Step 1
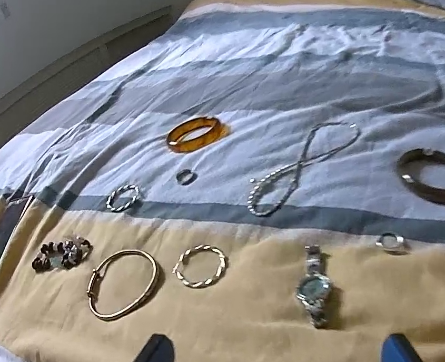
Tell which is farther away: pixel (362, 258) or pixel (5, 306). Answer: pixel (5, 306)
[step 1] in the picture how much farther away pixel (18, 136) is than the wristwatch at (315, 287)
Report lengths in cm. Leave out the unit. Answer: 53.0
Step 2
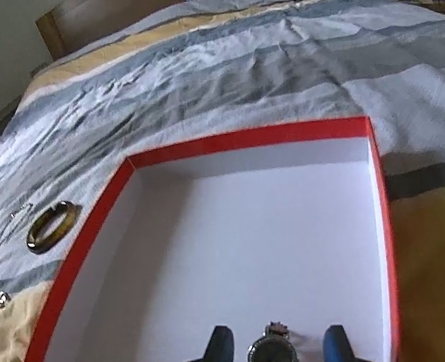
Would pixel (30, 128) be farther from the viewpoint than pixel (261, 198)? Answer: yes
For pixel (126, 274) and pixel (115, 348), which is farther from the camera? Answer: pixel (126, 274)
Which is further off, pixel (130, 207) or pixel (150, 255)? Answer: pixel (130, 207)
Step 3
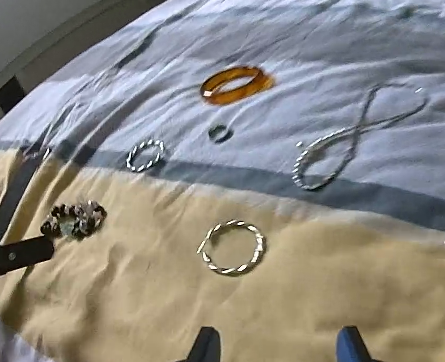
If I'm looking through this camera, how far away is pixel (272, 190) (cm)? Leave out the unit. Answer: 22.8
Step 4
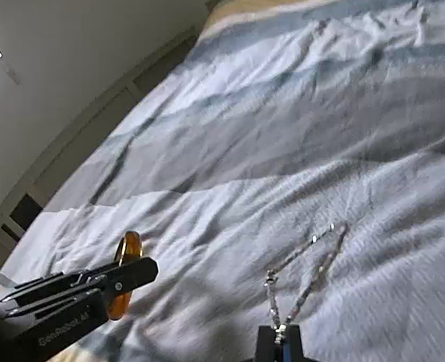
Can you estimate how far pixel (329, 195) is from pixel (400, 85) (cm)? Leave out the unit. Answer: 18.0
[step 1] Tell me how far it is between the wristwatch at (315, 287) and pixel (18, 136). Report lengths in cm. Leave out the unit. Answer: 82.7
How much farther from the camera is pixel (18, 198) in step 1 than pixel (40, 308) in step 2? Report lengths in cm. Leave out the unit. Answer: 22.5
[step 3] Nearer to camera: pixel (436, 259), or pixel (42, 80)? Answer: pixel (436, 259)
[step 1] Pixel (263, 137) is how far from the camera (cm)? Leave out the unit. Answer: 37.1
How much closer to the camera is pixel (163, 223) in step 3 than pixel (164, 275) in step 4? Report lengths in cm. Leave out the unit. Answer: 4.0
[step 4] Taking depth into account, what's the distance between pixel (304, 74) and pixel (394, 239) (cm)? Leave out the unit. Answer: 35.1
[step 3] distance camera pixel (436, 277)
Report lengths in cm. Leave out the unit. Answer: 14.3
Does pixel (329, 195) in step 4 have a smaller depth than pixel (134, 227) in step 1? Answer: yes
